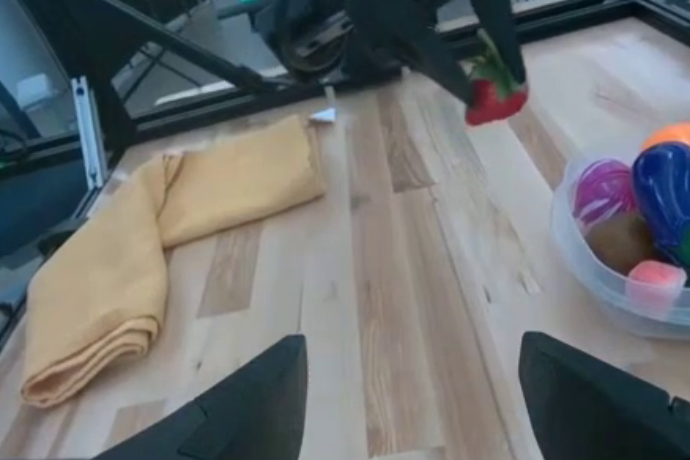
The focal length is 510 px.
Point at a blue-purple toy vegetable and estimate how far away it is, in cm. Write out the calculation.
Position in the image: (670, 169)
Edge pixels: (663, 143), (684, 266)
Size in the image = √((684 - 663)² + (266 - 143)²) = 125 px
Physical size ≈ 6.9 cm
Depth = focal length · physical size / size in the image = 510 · 6.9 / 125 = 28.2 cm
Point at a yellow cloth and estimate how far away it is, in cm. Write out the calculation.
Position in the image: (194, 192)
Edge pixels: (23, 369), (298, 119)
Size in the image = √((298 - 23)² + (369 - 119)²) = 372 px
Physical size ≈ 38.2 cm
Depth = focal length · physical size / size in the image = 510 · 38.2 / 372 = 52.4 cm
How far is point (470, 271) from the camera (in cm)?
38.5
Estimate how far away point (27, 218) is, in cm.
151.5
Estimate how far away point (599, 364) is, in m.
0.087
